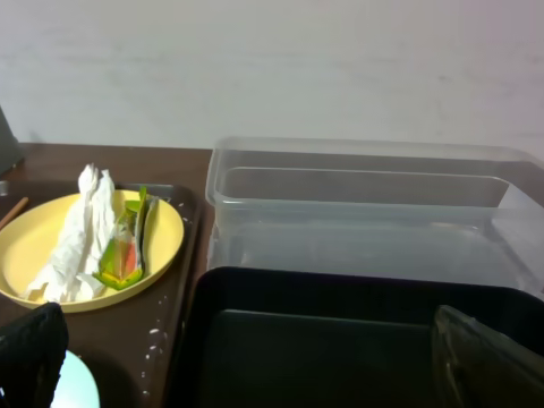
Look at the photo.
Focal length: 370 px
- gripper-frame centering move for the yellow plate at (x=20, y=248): Left by 0.225m; down by 0.124m.
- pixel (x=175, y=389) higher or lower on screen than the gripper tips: Lower.
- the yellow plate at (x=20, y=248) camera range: 0.368m.
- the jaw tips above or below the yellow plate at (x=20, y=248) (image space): Below.
